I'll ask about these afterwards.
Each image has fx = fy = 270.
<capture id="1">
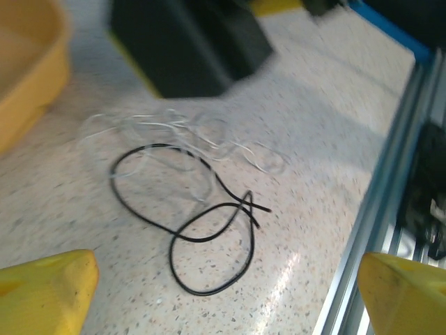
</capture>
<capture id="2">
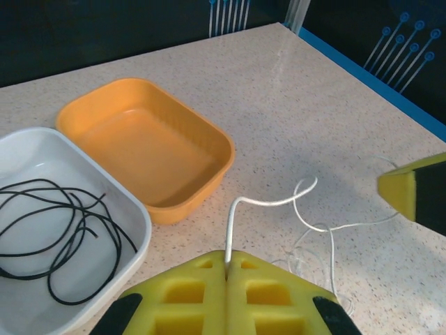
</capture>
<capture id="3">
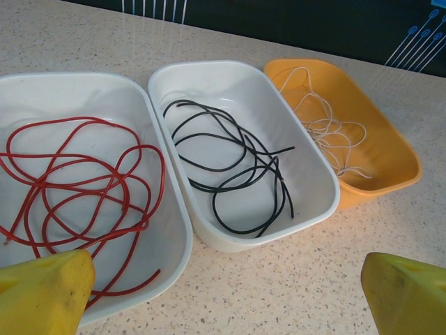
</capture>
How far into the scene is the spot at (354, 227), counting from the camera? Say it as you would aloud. Thirty-five centimetres.
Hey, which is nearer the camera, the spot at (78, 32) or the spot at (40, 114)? The spot at (40, 114).
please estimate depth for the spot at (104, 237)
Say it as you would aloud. Twenty-four centimetres.
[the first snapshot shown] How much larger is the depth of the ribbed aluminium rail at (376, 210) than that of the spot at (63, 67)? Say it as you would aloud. Seven centimetres.
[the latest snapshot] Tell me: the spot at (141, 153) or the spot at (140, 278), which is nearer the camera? The spot at (140, 278).
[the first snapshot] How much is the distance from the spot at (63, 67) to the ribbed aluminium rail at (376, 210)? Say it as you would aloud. Thirty-six centimetres.
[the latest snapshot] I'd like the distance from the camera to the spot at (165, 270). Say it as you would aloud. Twenty-four centimetres.
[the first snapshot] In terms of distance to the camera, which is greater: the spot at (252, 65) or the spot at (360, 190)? The spot at (360, 190).
